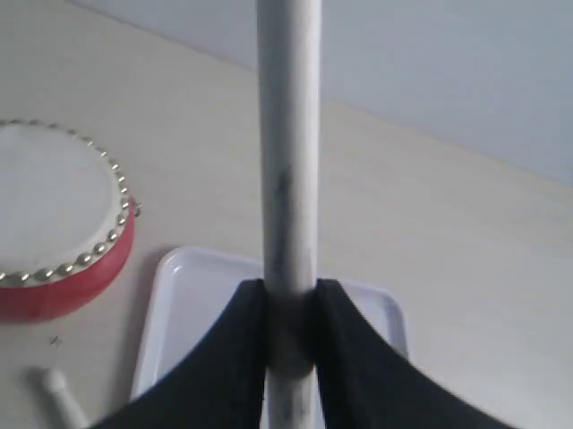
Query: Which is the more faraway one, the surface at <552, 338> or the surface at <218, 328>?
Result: the surface at <552, 338>
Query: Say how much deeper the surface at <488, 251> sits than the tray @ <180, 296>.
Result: ~19.2 centimeters
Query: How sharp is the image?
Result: Soft and somewhat blurry.
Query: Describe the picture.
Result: A dark gripper holds a long white rod above a pale tray on a light surface, with a red, studded drum-like object and a small white-tipped stick to the left.
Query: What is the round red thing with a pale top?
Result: It looks like a small toy drum with metallic studs around its rim.
